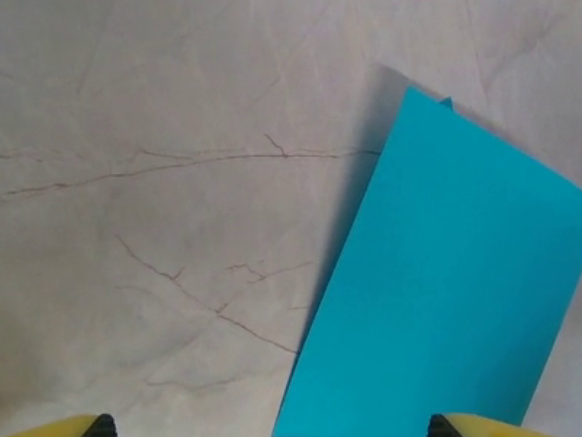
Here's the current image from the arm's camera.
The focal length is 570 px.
> From the viewpoint of this shot, is the paper at column 449, row 299 under 10 cm away? True or false?
False
> What distance is the point at column 544, row 407 from the camera at? In centimeters, please.
26.0 cm
> Checking: how far is the point at column 67, row 426 from my camera right now? In centimeters, please.
8.1 cm
> Estimate the camera's range to the point at column 505, row 179. In centimeters, please.
18.3 cm
> Is the point at column 73, row 224 or is the point at column 578, row 124 the farther one from the camera?
The point at column 578, row 124
> How far into the scene is the point at column 29, row 318, counting from the camera? In centimeters, please.
9.8 cm
> Give me the depth of the point at column 291, row 129. In centimeters, please.
13.6 cm
> what is distance between the point at column 291, row 129 and the paper at column 449, row 299
In centimeters, please.
8.0 cm
